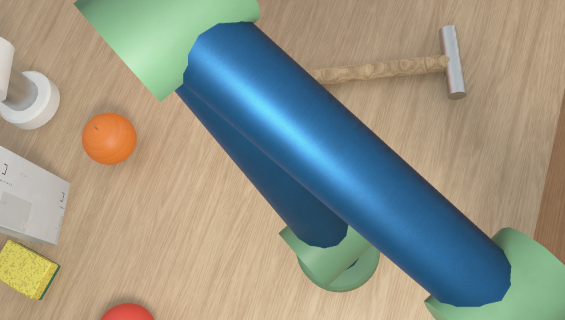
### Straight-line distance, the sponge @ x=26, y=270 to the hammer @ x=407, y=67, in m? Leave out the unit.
0.637

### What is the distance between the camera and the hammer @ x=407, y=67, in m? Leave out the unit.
0.812

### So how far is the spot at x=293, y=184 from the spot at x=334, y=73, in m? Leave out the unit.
0.361

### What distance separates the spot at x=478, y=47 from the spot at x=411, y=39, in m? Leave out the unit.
0.100

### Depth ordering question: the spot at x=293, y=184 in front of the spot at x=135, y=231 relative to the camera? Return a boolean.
True

